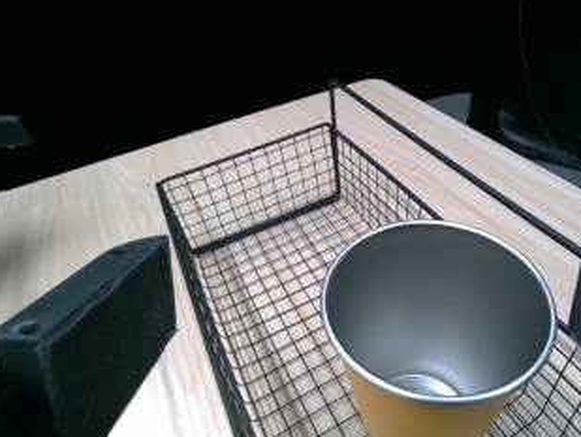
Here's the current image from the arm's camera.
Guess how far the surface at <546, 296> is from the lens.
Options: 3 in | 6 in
6 in
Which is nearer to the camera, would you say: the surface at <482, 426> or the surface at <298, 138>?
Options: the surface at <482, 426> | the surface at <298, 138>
the surface at <482, 426>
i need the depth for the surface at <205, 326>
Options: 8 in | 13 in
8 in
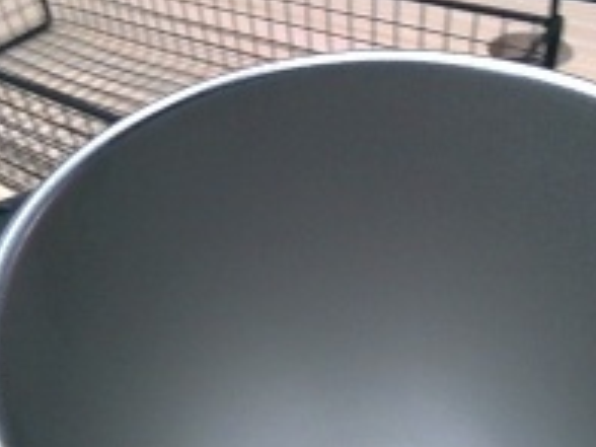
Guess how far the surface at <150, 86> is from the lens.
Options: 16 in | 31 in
16 in
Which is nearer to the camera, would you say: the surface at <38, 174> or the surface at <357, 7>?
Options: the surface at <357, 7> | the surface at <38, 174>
the surface at <38, 174>
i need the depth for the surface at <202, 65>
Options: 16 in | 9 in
16 in
